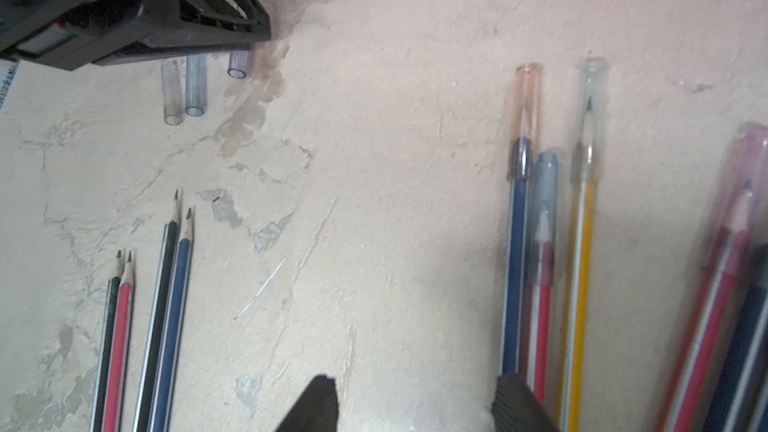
Prompt: Estimate the left/right move needed to align the gripper with the blue pencil at pixel (517, 263). Measure in millimetres.
Response: 38mm to the right.

Prompt: Still short of the blue pencil at pixel (517, 263) after the jaws advance 100mm straight ahead? Return a boolean.
Response: False

Prompt: Work out whether, in its camera frame, the gripper shifts up or down to point straight at the capped pencils at pixel (752, 293).
Response: Up.

Prompt: How far ahead of the fingertips, along the approach axis, is the capped pencils at pixel (752, 293)? Measure in millimetres.
Response: 28mm.

Prompt: Which side would I find the capped pencils at pixel (752, 293) on relative to my fingers, left or right?
Response: Right.

